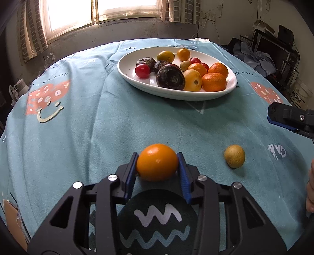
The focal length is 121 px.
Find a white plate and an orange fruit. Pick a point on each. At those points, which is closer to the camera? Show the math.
White plate: at (137, 82), depth ≈ 16.1 cm
Orange fruit: at (157, 162), depth ≈ 9.4 cm
Comparison: 9.4 < 16.1
Closer to the camera: orange fruit
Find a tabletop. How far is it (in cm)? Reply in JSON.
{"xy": [98, 127], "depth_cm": 14.9}
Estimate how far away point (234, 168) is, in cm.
11.1
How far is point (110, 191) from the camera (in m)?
0.07
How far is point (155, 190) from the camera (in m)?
0.10
